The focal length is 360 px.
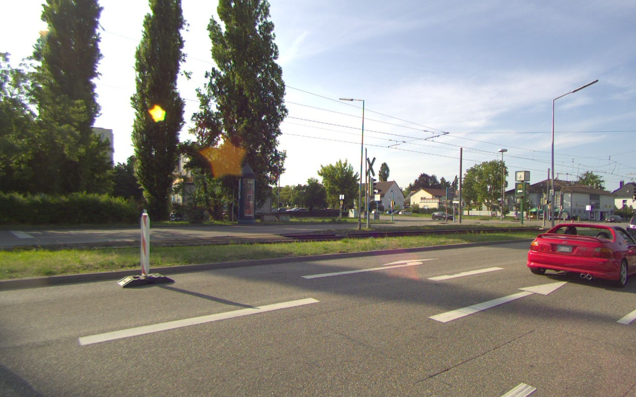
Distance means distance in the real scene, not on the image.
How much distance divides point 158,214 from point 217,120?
12.2 meters

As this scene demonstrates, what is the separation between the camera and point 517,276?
763 cm

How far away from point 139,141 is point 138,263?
35821 mm

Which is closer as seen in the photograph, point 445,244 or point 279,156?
point 445,244

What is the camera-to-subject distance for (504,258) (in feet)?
33.0

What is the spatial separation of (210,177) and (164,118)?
8.10 metres

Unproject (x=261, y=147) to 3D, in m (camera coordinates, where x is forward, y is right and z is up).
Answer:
(38.23, -6.06, 5.26)

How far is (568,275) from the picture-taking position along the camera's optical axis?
25.4ft

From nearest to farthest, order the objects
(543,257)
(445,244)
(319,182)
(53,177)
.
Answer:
(543,257), (445,244), (53,177), (319,182)

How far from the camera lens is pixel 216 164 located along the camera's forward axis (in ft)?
121

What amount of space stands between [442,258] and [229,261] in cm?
564

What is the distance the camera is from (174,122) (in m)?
39.7

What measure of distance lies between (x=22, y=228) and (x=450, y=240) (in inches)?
851

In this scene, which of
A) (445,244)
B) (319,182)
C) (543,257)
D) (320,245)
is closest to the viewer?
(543,257)

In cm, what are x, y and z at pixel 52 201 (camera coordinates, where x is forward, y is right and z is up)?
(2341, -1715, -20)

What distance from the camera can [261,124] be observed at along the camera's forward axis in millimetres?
39378

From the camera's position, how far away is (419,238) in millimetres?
13468

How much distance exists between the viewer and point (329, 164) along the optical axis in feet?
218

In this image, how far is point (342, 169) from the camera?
6558 cm

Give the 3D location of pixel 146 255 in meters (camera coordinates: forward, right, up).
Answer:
(7.65, -3.66, -1.17)

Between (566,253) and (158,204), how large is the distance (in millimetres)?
38919

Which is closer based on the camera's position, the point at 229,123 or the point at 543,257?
the point at 543,257

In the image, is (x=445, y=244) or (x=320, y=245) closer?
(x=320, y=245)
